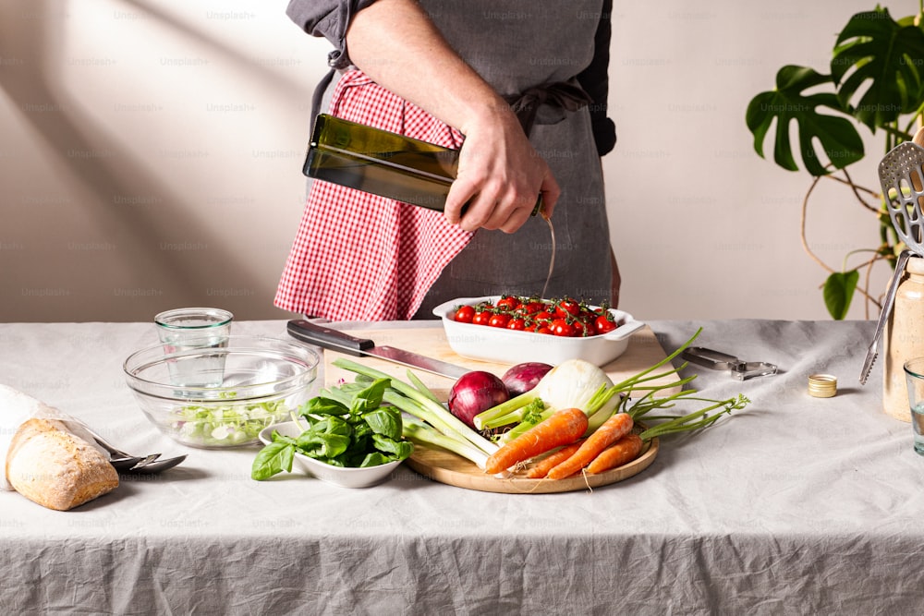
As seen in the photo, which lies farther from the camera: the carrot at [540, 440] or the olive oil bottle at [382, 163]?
the olive oil bottle
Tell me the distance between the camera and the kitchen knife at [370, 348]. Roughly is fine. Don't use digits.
one hundred ninety-three centimetres
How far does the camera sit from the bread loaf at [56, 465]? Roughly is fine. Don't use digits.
one hundred forty-three centimetres
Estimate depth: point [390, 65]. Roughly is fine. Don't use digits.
one hundred ninety centimetres
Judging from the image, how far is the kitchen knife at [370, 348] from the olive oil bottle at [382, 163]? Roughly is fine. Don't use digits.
twenty-eight centimetres
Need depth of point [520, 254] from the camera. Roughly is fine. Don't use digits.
two hundred thirty centimetres
